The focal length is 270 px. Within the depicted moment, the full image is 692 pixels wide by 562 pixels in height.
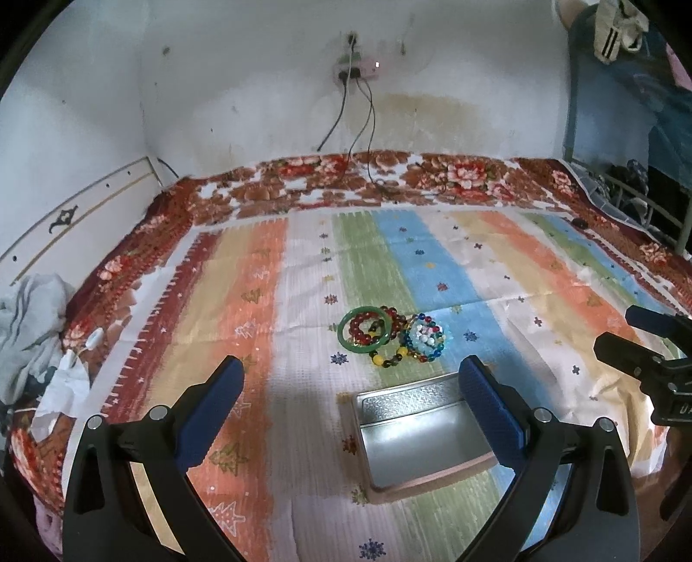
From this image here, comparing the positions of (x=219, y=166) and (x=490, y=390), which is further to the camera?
(x=219, y=166)

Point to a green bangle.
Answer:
(362, 331)

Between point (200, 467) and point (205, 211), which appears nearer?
point (200, 467)

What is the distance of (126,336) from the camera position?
13.56 inches

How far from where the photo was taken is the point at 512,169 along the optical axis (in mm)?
928

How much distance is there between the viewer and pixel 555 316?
1.214 feet

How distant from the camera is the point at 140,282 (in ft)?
1.555

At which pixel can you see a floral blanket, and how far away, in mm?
(389, 177), 923 mm

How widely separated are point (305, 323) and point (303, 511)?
26.0cm

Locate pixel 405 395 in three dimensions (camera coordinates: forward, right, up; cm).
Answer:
(23.5, 5.2, -10.5)

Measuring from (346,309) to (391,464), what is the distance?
24.1 cm

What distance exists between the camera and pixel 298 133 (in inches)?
37.96

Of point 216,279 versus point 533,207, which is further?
point 533,207

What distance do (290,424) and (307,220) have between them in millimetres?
527

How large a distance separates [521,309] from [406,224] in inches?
14.13

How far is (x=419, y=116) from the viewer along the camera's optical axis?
944 millimetres

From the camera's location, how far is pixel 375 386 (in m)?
0.302

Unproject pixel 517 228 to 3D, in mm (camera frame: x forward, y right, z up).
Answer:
(651, 484, 167)

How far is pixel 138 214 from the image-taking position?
77.8 cm

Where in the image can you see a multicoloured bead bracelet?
(426, 337)
